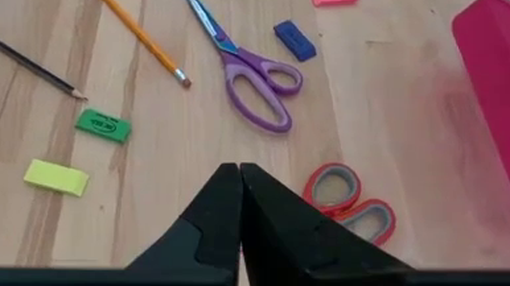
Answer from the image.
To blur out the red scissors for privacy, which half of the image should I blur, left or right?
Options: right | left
right
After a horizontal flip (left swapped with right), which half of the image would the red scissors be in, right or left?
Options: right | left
left
